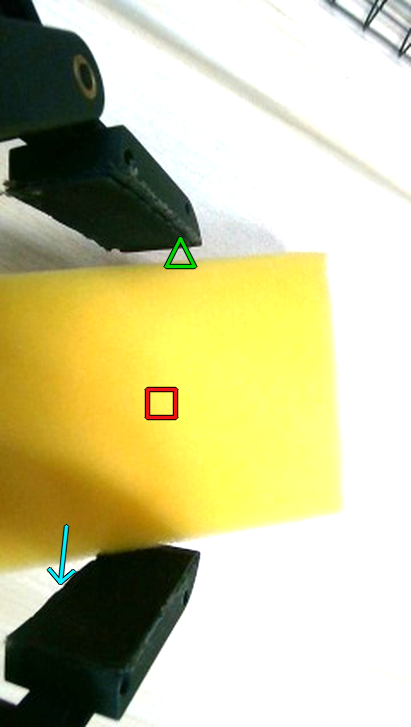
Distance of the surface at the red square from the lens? 91 millimeters.
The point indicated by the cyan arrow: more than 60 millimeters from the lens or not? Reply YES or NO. YES.
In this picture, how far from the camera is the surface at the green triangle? 118 millimeters.
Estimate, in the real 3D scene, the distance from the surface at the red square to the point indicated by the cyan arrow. 78 millimeters.
